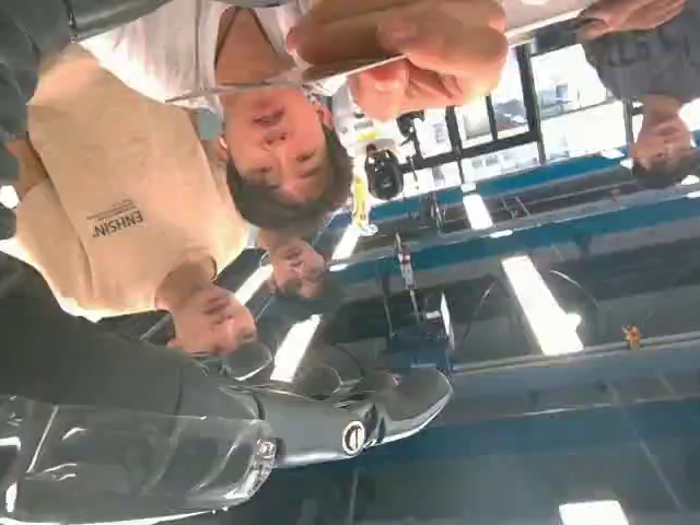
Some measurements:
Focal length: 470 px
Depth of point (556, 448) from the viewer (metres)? roughly 2.12 metres
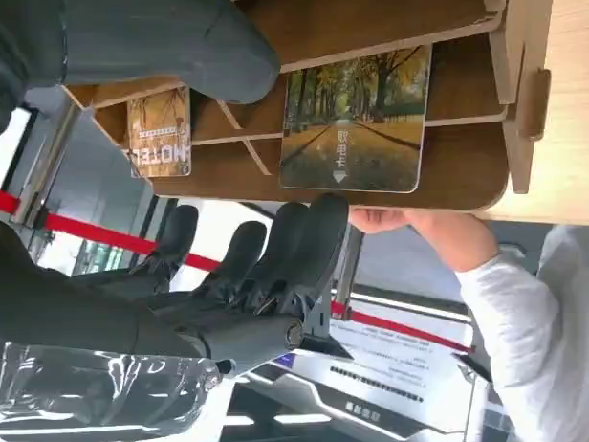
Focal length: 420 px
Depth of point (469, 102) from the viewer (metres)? roughly 0.12 metres
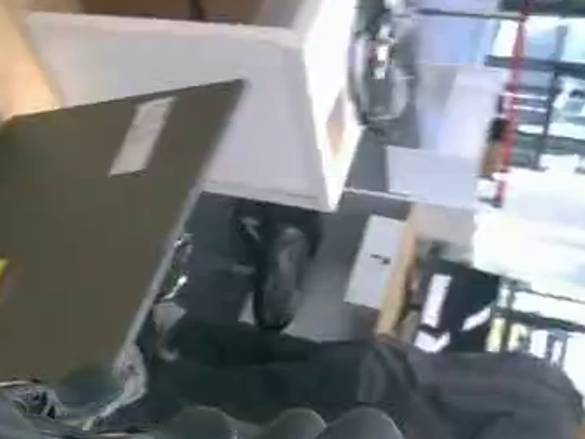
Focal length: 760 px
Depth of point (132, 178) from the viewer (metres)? roughly 0.47 metres
